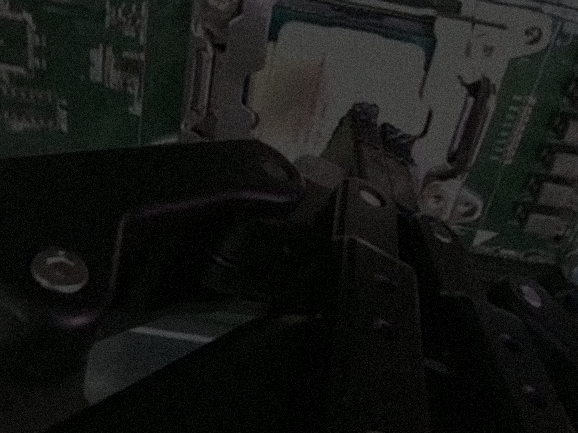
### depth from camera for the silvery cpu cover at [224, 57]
16.6 cm

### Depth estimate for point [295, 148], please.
17.8 cm

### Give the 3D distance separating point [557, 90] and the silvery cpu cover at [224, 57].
9.2 cm

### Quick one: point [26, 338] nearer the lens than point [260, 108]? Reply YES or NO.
YES

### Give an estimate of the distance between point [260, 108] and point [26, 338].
11.5 cm

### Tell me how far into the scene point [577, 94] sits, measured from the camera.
16.9 cm

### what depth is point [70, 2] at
16.7 cm

